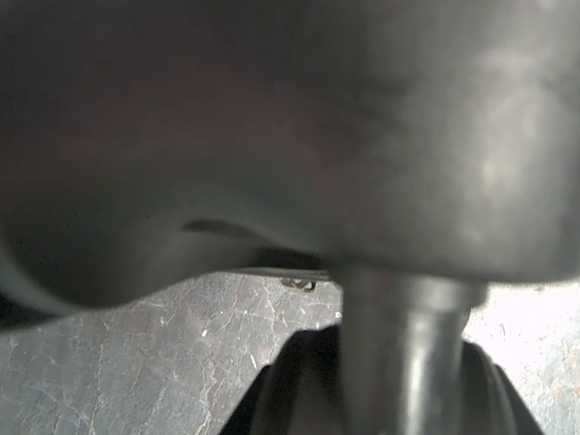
Input: Could you check which is nearer to the camera, pixel (127, 353) or pixel (469, 432)?
Output: pixel (469, 432)
Input: Tell me the distance from the camera to pixel (90, 380). I need it in cm. Number only.
Output: 30.1
Input: At what distance from the camera does pixel (165, 305) appear (cm)? Number only.
Output: 28.6
Input: I want to know how far pixel (566, 373) is from the camera. I need it in cm. Number only.
Output: 23.6
Input: Please determine how far apart pixel (469, 432) and pixel (95, 384) are. I need it in cm. Number only.
Output: 28.6
Input: Let me know the depth of pixel (95, 384). I need it in cm. Number only.
Output: 30.0
